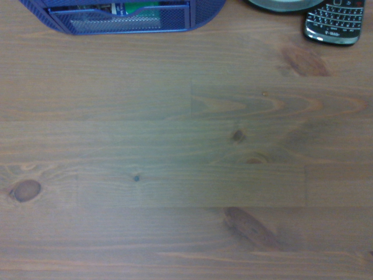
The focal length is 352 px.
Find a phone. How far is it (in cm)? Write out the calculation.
Pixel: (335, 24)
Endpoints: (305, 17), (362, 23)
Size in pixels = √((362 - 305)² + (23 - 17)²) = 57 px
Actual size ≈ 6.6 cm
Distance from the camera = focal length · actual size / size in pixels = 352 · 6.6 / 57 = 40.8 cm
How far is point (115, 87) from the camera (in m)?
0.433
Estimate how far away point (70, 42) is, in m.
0.439
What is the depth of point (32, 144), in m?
0.425
